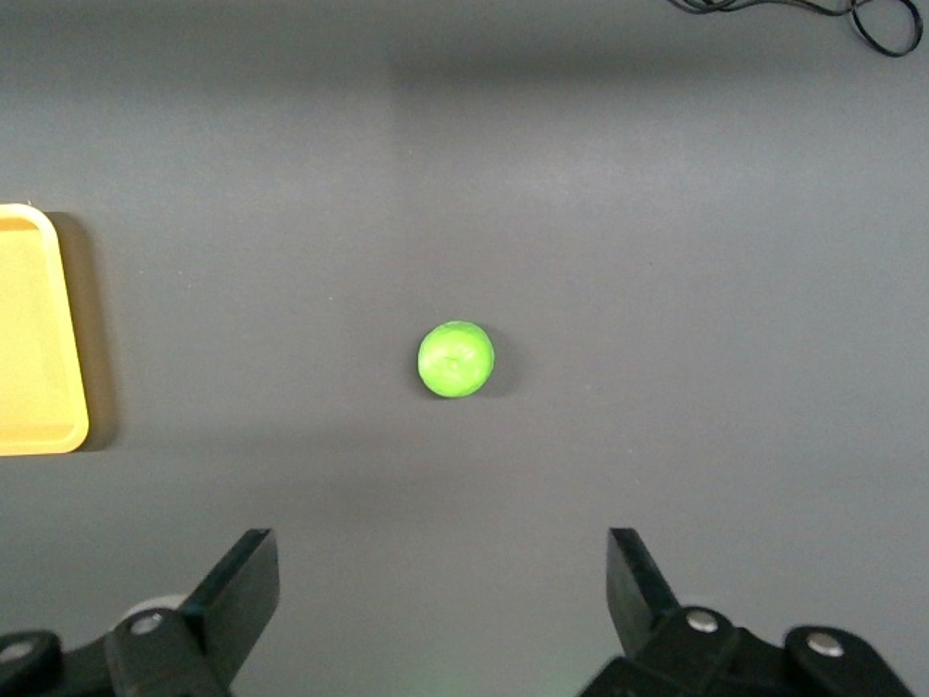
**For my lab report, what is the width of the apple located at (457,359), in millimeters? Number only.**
76

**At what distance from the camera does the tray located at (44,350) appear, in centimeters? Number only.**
61.9

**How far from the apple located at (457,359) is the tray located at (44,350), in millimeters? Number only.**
469

